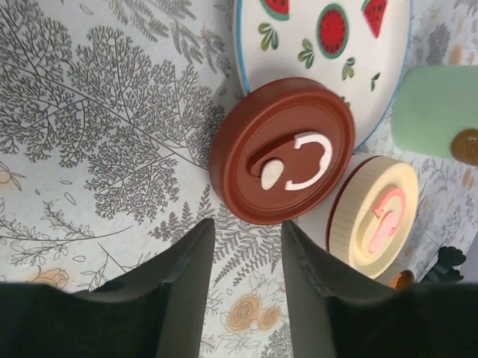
<question>Which half of the picture would contain the part of the plate near [333, 42], right or left, after a flip that keeps the left and right edges where they are?</question>
<answer>right</answer>
<question>Turned upside down, would this picture show the cream lid near [373, 218] on the gripper's right?</question>
<answer>no</answer>
